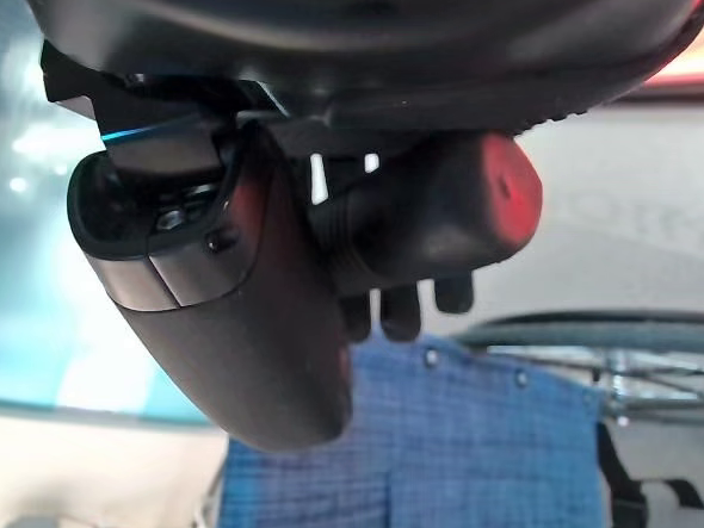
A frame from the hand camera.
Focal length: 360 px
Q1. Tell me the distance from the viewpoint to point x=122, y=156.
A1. It's roughly 6cm from the lens.

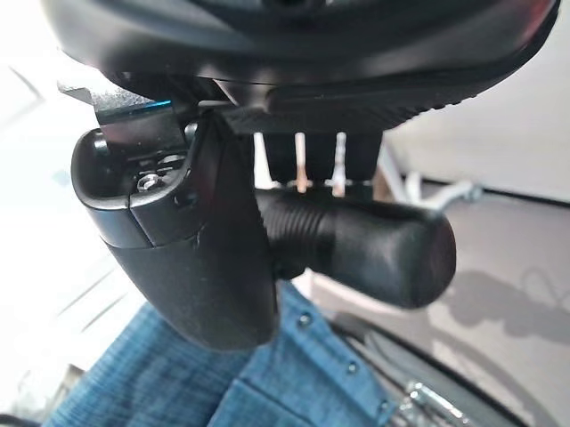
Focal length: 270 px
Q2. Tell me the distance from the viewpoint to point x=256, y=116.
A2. It's roughly 8cm from the lens.

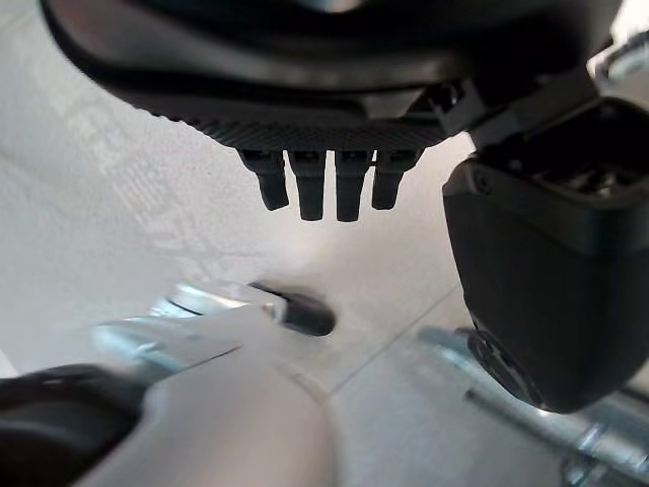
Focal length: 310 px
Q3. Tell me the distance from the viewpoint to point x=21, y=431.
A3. It's roughly 13cm from the lens.

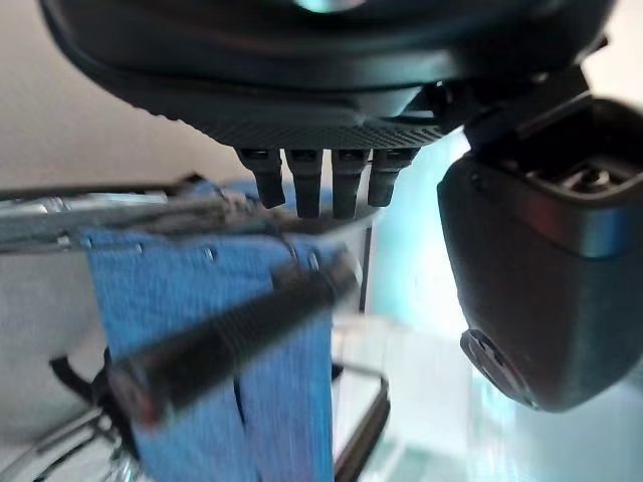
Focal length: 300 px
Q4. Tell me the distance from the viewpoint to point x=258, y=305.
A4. It's roughly 12cm from the lens.

